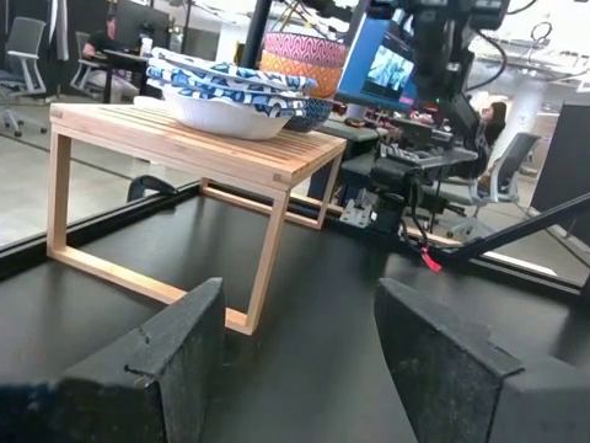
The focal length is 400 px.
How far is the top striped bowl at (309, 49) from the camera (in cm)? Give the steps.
Real size ≈ 11.1 cm
Edge pixels: (264, 38), (344, 58)
Size in the image = √((344 − 264)² + (58 − 38)²) = 82 px
Distance = focal length × real size / size in the image = 400 × 11.1 / 82 = 54.1 cm
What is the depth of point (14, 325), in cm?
33.7
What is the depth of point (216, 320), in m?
0.091
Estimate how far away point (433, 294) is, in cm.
57.6
